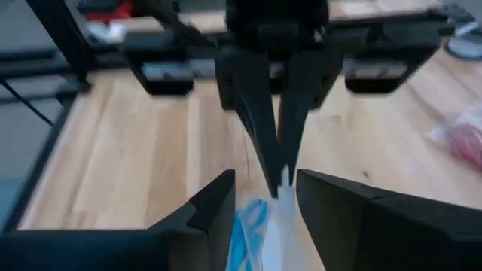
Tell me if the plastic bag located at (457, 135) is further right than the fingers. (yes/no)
yes
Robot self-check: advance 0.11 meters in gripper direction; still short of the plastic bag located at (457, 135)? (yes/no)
yes
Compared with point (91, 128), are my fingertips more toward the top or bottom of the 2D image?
bottom
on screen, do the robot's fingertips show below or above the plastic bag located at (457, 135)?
below
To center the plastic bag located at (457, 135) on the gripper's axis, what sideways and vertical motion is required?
0.274 meters right, then 0.054 meters down
